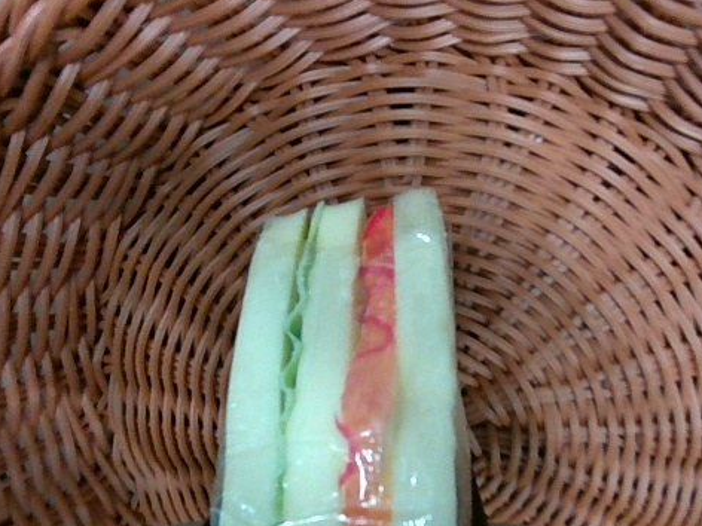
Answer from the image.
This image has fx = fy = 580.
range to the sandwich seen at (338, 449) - 0.106 m.
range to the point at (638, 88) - 0.144 m.
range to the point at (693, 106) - 0.138 m.
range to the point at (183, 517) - 0.200 m.
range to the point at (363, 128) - 0.167 m.
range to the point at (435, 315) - 0.120 m.
